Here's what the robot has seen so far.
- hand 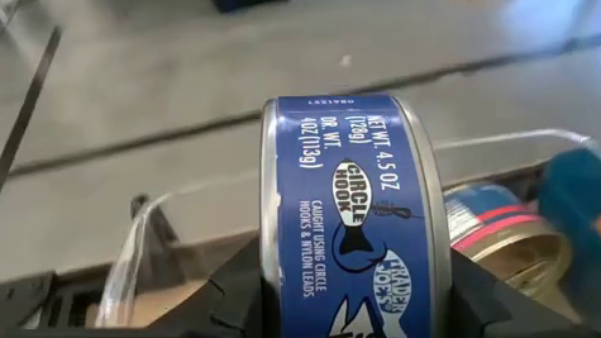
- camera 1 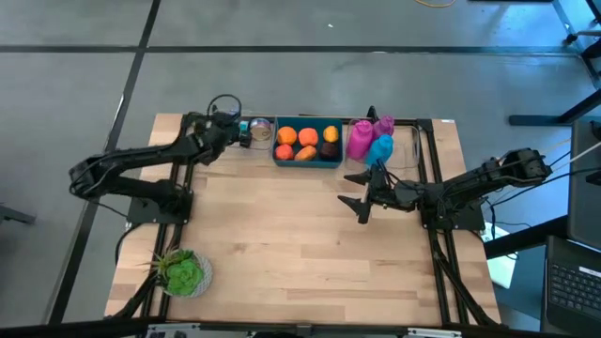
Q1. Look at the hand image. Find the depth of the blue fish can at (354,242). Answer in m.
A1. around 0.07 metres

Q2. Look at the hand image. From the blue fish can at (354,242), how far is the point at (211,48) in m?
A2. around 2.29 metres

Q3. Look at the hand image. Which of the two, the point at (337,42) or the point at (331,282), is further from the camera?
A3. the point at (337,42)

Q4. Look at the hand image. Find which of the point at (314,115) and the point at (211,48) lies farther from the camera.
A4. the point at (211,48)

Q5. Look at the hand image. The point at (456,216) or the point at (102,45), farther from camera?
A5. the point at (102,45)

